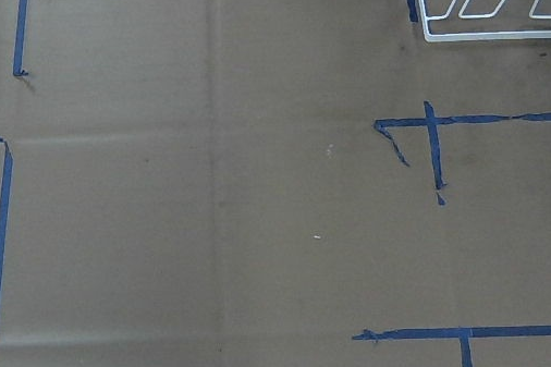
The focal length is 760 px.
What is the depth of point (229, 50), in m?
0.93
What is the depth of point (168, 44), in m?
0.94
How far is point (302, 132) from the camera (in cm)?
87.4
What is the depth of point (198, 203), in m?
0.85
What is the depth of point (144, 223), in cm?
84.0
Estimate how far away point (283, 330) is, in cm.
78.6
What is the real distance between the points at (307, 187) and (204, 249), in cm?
13.5
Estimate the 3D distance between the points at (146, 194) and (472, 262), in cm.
35.9
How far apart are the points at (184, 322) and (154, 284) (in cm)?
5.2
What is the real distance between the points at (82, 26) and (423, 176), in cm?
44.9
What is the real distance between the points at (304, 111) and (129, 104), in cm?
20.7
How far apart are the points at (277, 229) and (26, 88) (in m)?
0.35
